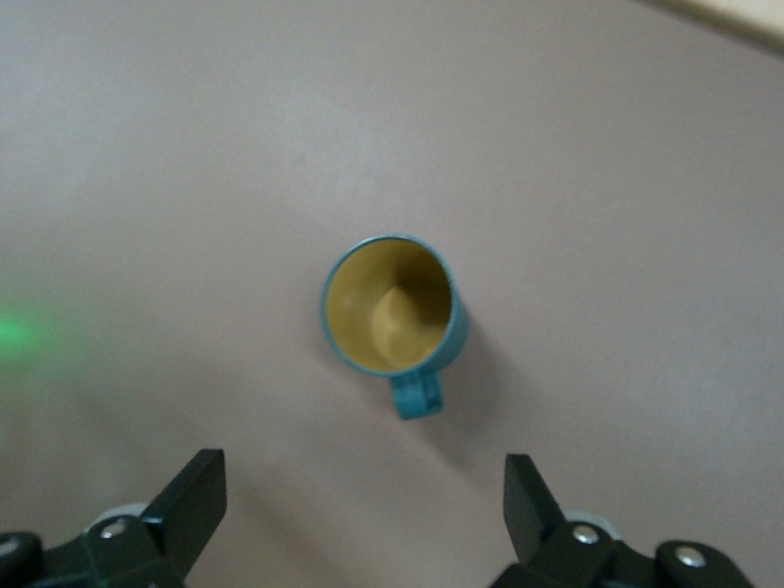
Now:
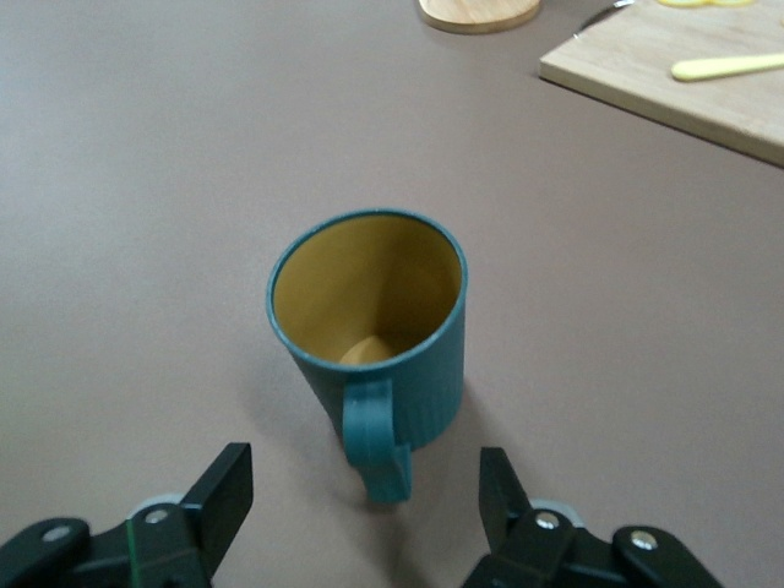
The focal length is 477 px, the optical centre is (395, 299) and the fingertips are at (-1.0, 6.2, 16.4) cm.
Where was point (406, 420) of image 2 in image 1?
[432, 376]
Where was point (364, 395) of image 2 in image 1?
[402, 383]
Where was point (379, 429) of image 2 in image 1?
[413, 403]
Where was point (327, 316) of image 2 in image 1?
[358, 297]
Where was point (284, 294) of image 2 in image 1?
[332, 312]
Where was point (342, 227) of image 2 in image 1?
[361, 250]
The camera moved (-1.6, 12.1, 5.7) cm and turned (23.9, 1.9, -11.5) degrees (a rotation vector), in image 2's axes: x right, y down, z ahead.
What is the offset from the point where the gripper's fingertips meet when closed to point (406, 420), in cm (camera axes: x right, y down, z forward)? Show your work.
Match in image 1: (432, 376)
Lens distortion: small
Corrected for the turn = (432, 376) rotated by (-23.9, -1.9, 11.5) degrees = (380, 614)
Parallax in y = 614 - 420 = 194 px
Pixels from centre = 614 - 299 = 315 px
Depth = (focal length * move down - pixels from centre * move ahead) / parallax = (477 * 12.1 - 315 * 5.7) / 194 = (5771.7 - 1795.5) / 194 = 3976.2 / 194 = 20.5 cm
Right of the camera = (x - centre x) * depth / focal length = (406 - 395) * 20.5 / 477 = 0.5 cm
Down from the camera = (y - centre y) * depth / focal length = (420 - 299) * 20.5 / 477 = 5.2 cm
From the fingertips = (right, down, depth) - fingertips = (0.5, 5.2, 20.5) - (-1.0, 6.2, 16.4) = (1.5, -1.0, 4.1) cm
Between the fingers? no
